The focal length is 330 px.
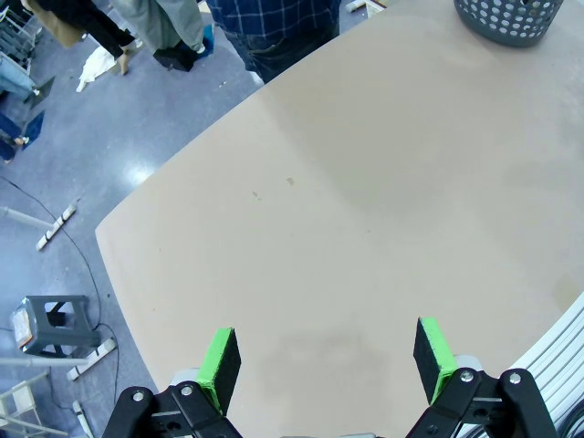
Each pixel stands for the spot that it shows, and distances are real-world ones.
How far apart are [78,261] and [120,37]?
1585 millimetres

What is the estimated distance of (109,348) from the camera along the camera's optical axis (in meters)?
1.50

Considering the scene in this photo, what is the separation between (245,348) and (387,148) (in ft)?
1.15

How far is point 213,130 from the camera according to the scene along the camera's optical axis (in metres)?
0.55

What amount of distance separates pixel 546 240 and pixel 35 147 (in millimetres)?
3255

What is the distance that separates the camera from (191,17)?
1.61 metres

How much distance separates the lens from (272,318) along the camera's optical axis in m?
0.44

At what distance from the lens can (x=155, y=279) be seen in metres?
0.51

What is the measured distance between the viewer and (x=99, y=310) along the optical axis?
5.244 feet

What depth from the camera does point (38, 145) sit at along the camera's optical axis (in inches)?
86.65

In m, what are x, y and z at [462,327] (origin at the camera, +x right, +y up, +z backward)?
(0.220, -0.133, -0.369)

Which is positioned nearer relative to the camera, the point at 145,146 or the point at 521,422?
the point at 521,422

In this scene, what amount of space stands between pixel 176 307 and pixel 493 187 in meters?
0.51

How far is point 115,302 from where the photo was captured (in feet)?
5.17

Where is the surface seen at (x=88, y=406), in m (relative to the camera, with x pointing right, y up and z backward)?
(-1.192, -1.086, -1.480)

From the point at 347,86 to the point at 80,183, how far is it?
79.63 inches

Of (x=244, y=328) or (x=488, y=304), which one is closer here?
(x=488, y=304)

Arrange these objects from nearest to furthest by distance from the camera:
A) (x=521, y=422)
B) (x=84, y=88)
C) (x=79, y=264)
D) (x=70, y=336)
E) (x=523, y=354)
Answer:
1. (x=521, y=422)
2. (x=523, y=354)
3. (x=70, y=336)
4. (x=79, y=264)
5. (x=84, y=88)

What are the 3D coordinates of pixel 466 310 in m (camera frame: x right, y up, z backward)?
(0.227, -0.112, -0.372)

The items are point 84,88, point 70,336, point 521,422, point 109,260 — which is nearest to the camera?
point 521,422

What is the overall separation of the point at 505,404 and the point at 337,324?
13.73 inches

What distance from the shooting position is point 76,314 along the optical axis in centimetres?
152.1

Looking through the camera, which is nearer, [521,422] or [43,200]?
[521,422]
